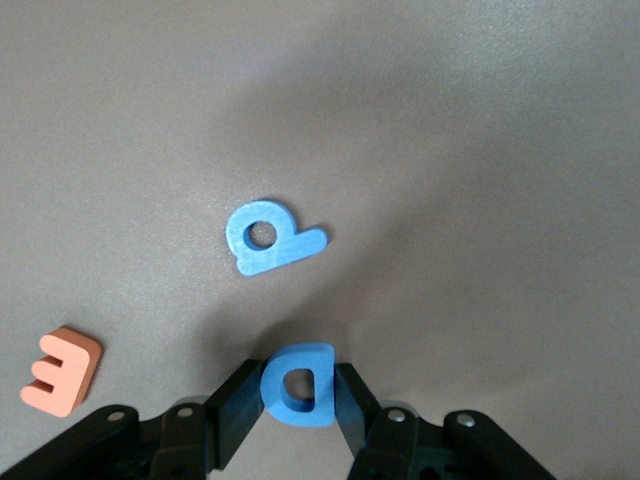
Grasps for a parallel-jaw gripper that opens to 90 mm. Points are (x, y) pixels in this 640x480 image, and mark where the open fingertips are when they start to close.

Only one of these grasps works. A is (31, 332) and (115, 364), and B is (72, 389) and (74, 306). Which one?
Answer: A

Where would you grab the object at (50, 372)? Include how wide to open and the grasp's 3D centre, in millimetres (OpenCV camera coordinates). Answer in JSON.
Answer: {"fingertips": [[15, 347], [116, 392]], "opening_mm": 43, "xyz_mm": [-103, 50, 153]}

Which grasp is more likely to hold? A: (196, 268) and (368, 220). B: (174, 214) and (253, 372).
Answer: A

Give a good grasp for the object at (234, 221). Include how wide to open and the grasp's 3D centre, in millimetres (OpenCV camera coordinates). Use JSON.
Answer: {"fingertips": [[252, 168], [297, 288]], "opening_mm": 47, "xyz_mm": [-17, -5, 142]}

